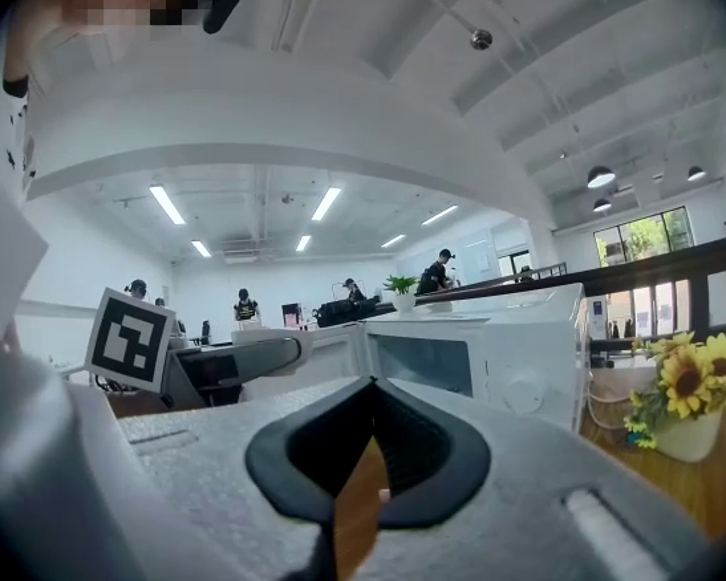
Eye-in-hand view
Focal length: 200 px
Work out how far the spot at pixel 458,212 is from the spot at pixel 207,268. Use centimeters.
707.3 cm.
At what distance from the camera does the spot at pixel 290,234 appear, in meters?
5.644 m.
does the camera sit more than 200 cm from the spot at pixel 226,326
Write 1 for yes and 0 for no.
1
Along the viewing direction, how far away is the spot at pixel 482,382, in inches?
9.4 in.
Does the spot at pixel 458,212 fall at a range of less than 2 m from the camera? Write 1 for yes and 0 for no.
0
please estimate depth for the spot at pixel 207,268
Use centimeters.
495.6 cm.
